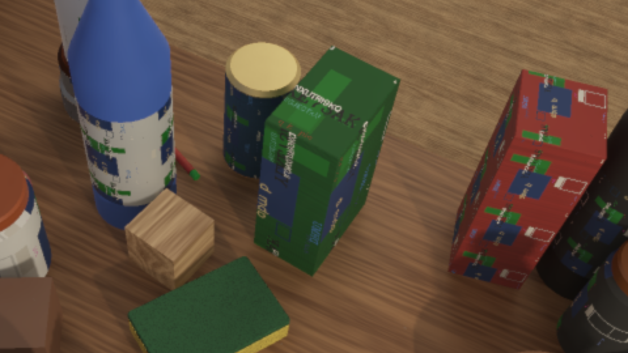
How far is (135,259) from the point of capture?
698mm

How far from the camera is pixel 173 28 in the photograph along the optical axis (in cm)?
181.0

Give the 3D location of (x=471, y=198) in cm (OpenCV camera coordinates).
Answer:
(13.8, 1.9, 71.2)

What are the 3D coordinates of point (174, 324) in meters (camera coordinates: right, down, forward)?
(-0.114, 0.121, 0.643)

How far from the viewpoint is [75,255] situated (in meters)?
0.704

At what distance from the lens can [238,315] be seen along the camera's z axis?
655mm

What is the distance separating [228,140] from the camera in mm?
752

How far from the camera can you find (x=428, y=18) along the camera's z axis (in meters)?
1.922

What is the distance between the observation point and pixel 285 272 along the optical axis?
0.719m

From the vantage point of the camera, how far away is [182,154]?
78.7 centimetres
